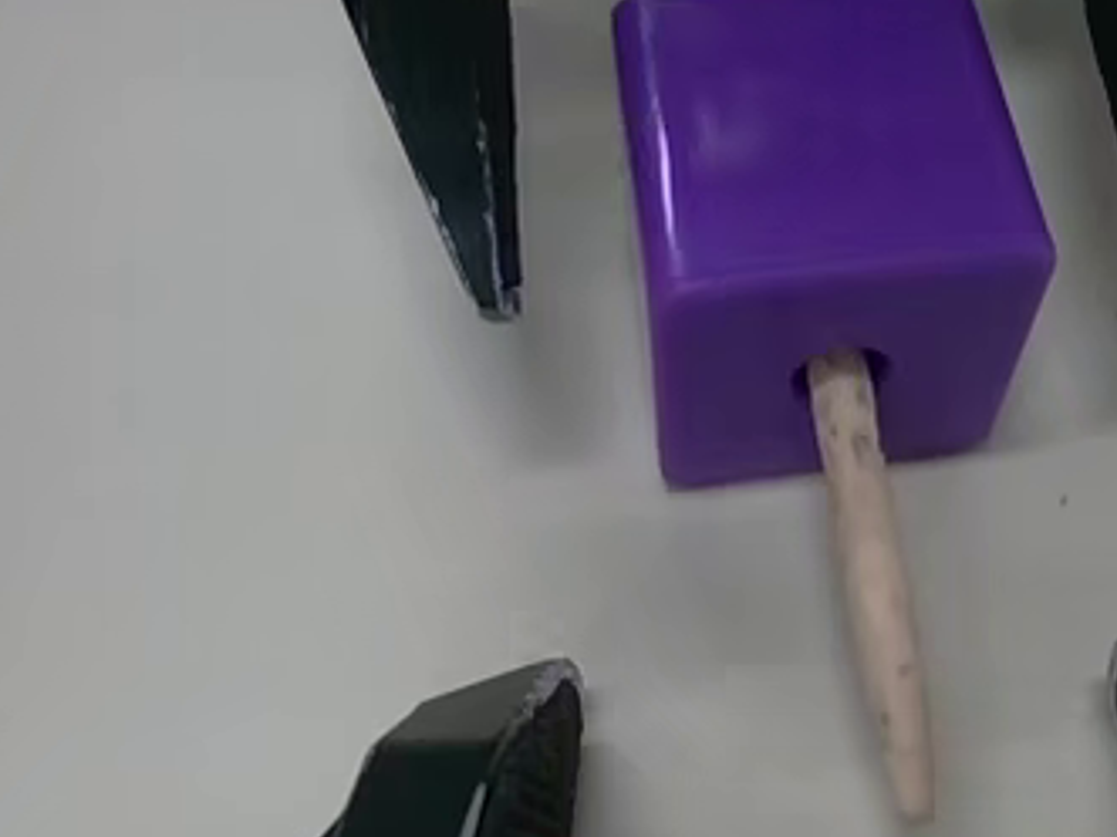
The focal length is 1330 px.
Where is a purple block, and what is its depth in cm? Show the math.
Pixel: (835, 187)
Edge pixels: (643, 242), (1033, 200)
Size in pixels = √((1033 - 643)² + (242 - 200)²) = 392 px
Physical size ≈ 2.7 cm
Depth = focal length · physical size / size in pixels = 1330 · 2.7 / 392 = 9.2 cm
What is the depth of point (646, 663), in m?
0.10
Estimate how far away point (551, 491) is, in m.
0.11
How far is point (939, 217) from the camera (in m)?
0.09
